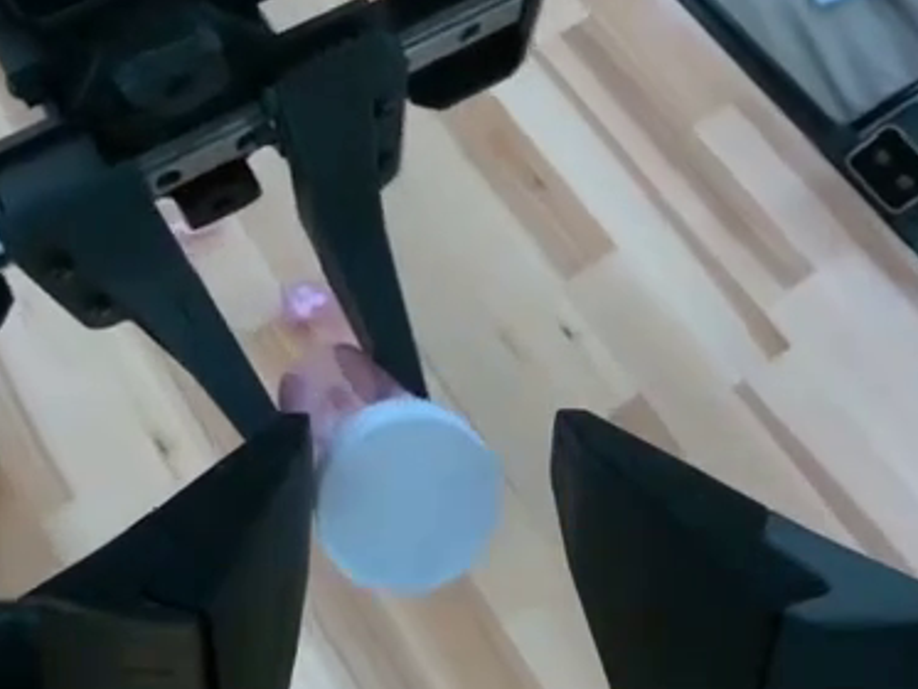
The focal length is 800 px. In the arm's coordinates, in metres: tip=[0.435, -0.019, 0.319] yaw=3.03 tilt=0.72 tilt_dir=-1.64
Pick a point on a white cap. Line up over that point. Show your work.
White cap: pixel (409, 471)
Spot straight below the gripper: (434, 449)
Offset right in the picture ≈ -0.004 m
Offset up in the picture ≈ -0.004 m
Picture right, in the arm's axes = (cos(yaw), sin(yaw)) = (cos(3.03), sin(3.03)) = (-0.994, 0.111)
Picture up, in the arm's axes = (-sin(yaw), cos(yaw)) = (-0.111, -0.994)
Move = offset right · picture right + offset up · picture up = -0.004 · (-0.994, 0.111) + (-0.004) · (-0.111, -0.994) = (0.004, 0.004) m
Goal = tip + move = (0.435, -0.019) + (0.004, 0.004) = (0.439, -0.015) m
Distance to move = √(0.004² + 0.004²) = 0.006 m
Already lined up (within 0.02 m)? 0.006 < 0.02, so yes
